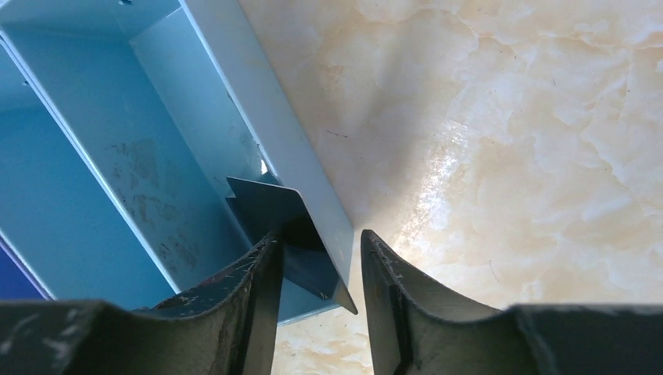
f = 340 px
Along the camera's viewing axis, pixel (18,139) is 0.19 metres out.
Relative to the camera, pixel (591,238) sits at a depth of 0.19 metres.
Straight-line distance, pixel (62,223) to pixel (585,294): 0.31 metres.
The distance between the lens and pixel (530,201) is 0.19 metres.
